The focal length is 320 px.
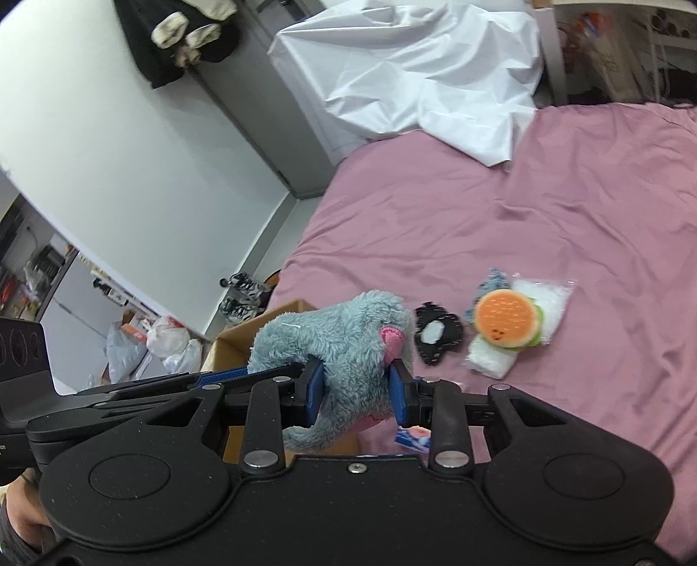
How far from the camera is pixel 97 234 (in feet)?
3.169

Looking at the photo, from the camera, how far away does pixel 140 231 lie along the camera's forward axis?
1123mm

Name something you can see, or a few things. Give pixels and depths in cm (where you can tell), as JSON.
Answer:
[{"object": "burger plush", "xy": [505, 318], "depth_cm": 25.3}, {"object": "clear bag", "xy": [544, 305]}, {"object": "white pouch", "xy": [490, 359], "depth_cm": 26.8}, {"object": "black patch toy", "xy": [434, 333], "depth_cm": 33.1}]

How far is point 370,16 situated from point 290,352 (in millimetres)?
920

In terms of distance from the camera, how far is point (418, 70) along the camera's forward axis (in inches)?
25.78

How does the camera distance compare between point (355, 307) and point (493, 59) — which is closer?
point (355, 307)

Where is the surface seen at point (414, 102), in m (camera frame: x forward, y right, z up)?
(0.627, 0.127, 0.405)

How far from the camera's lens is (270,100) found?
1.252 meters

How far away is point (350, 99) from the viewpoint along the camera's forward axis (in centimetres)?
65.5

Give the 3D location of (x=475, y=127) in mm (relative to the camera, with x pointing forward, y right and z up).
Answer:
(509, 213, 287)

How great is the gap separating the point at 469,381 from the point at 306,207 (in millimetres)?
1546

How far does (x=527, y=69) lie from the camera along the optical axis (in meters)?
0.495

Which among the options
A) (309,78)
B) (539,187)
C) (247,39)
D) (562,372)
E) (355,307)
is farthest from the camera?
(247,39)

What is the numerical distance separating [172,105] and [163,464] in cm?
161.6

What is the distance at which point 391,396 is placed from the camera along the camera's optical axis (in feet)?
0.392

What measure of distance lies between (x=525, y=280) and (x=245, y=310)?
114.4 cm

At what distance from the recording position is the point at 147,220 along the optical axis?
3.739 ft

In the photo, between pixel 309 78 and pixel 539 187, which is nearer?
pixel 539 187
